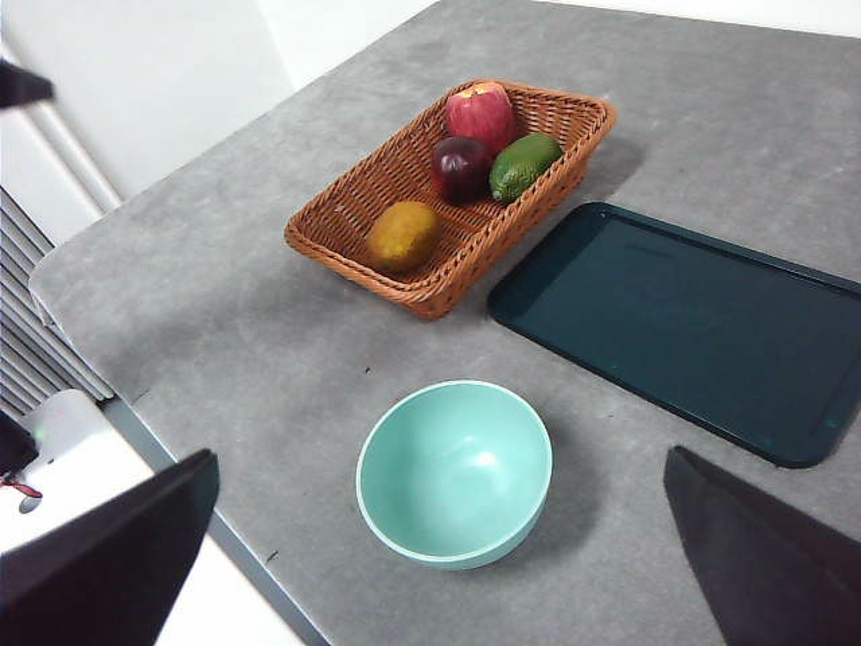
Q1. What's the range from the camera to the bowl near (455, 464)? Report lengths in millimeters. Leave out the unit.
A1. 416

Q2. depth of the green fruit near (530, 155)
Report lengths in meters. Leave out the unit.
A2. 0.541

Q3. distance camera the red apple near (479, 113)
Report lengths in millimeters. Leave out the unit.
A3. 588

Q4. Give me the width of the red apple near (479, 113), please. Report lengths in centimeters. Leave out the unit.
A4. 6.5

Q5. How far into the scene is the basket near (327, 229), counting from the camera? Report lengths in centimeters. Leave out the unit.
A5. 58.6

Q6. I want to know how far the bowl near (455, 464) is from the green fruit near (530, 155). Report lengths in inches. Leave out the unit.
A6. 11.2

